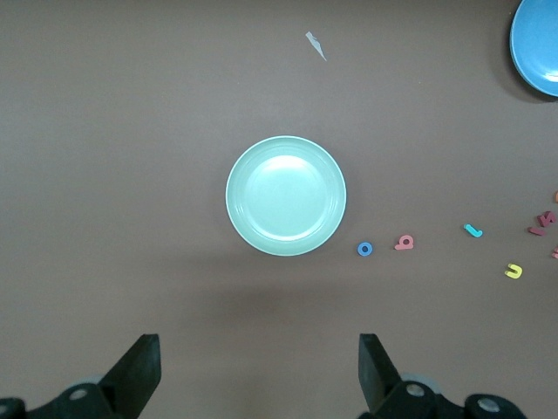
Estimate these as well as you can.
Input: please estimate depth for the spot at (x=290, y=291)
(Unit: centimetres) Leave out the unit.
Output: 59.7
Input: please estimate depth for the spot at (x=205, y=329)
(Unit: centimetres) Leave out the unit.
Output: 60.0
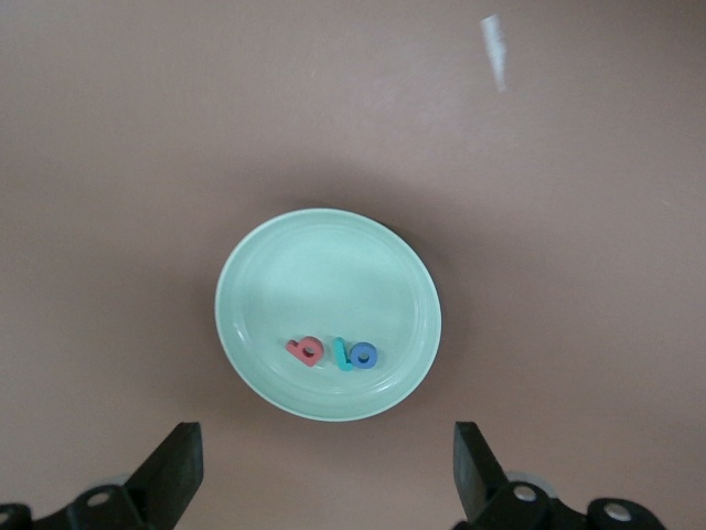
Input: please estimate depth for the spot at (x=554, y=462)
(Unit: centimetres) Leave out the unit.
Output: 41.8
Input: please estimate depth for the spot at (x=337, y=258)
(Unit: centimetres) Leave out the unit.
Output: 37.3
